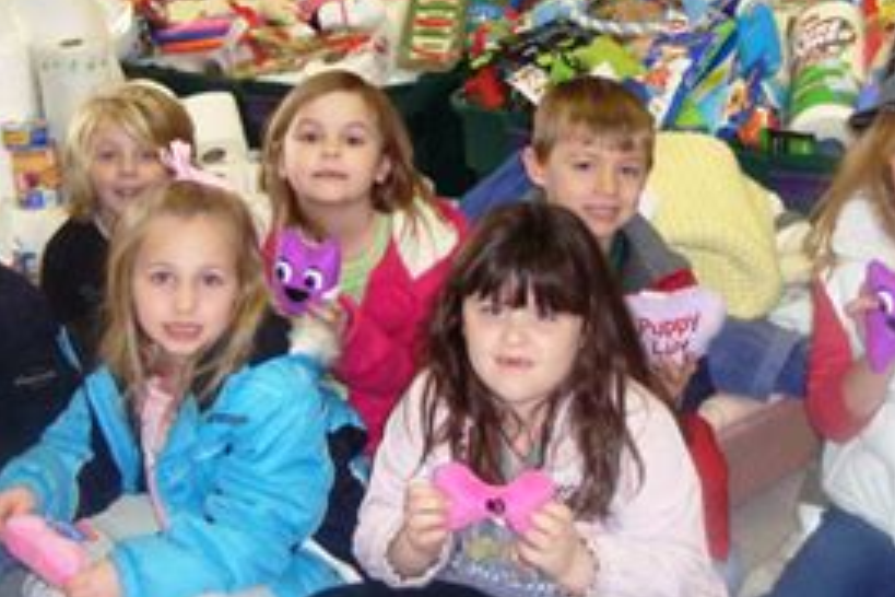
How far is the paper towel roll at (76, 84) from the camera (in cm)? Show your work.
Edges: (62, 39), (62, 144)
Physical size ≈ 22.1 cm
Size in the image = 144 - 39 = 105 px
Focal length ≈ 1660 px
Distance from the camera = focal length · physical size / size in the image = 1660 · 22.1 / 105 = 349.4 cm
